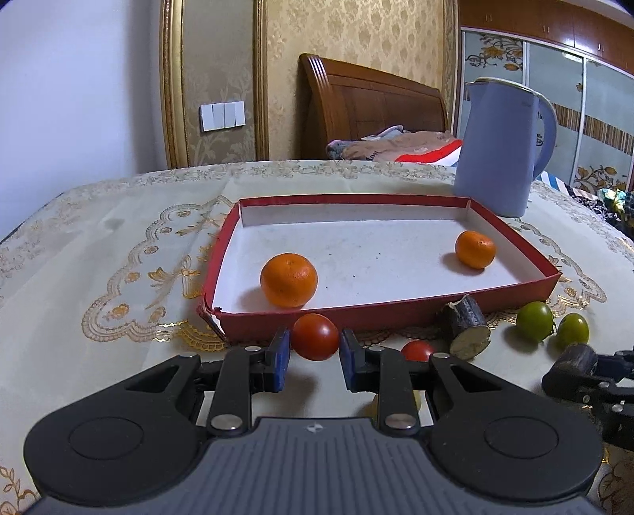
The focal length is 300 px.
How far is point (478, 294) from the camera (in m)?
0.201
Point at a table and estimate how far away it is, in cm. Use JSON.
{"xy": [79, 237], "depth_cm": 33.0}
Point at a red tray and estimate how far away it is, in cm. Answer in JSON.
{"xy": [356, 317], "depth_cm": 19.3}
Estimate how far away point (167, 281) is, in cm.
25.8
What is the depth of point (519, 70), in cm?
221.9
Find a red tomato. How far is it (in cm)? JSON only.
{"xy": [316, 337], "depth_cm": 14.1}
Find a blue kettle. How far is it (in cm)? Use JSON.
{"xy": [501, 146], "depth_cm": 38.4}
